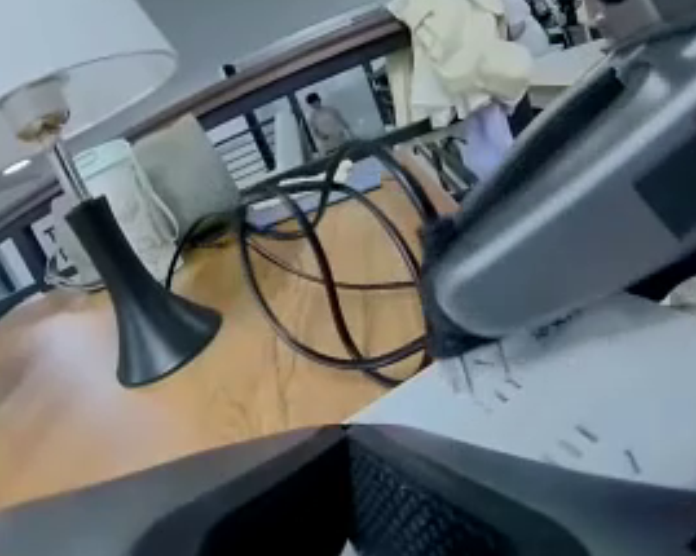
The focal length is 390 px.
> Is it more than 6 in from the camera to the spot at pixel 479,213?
no
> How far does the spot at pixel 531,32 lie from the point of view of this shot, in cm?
around 225.0 cm
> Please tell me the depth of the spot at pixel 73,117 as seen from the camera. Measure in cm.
around 27.1 cm
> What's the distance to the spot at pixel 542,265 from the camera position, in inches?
around 3.1 in
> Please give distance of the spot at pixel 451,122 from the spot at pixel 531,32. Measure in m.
around 2.370 m
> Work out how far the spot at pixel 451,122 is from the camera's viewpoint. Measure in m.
around 0.690 m
